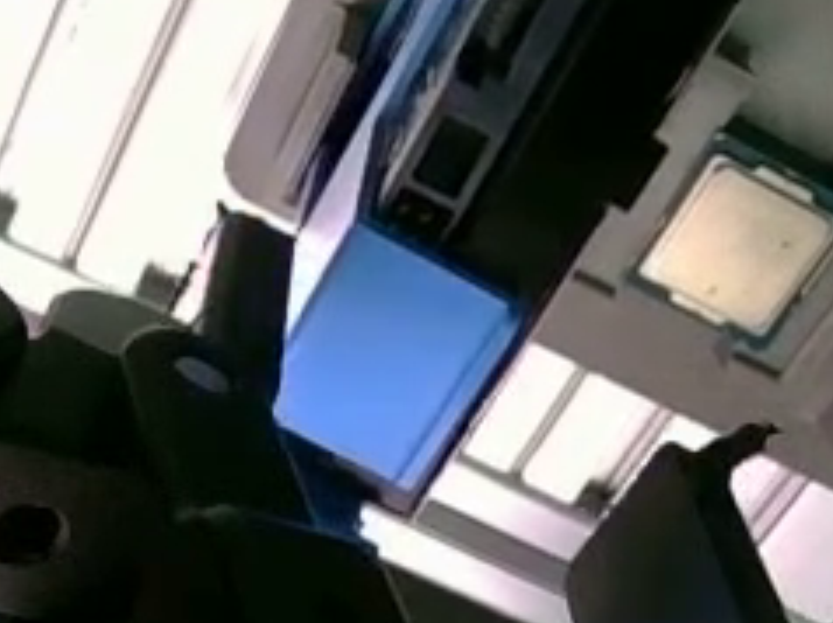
Determine the physical width of the processor chip. [cm] Leave out the unit.
3.3

